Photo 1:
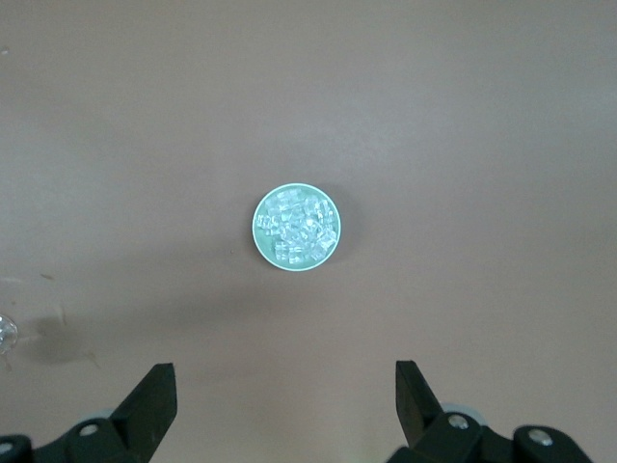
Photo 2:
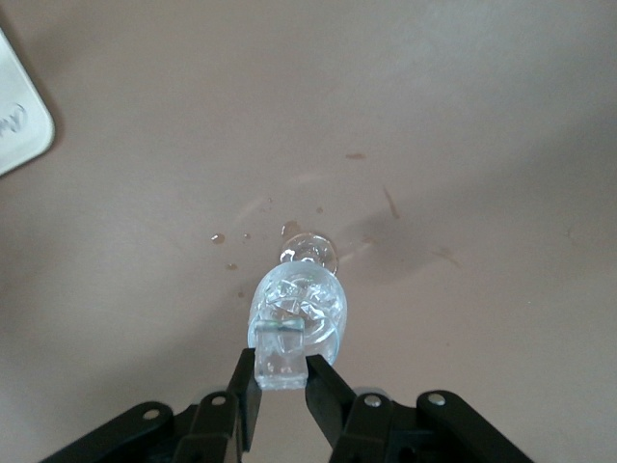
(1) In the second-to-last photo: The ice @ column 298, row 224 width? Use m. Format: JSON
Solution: {"result_m": 0.111}
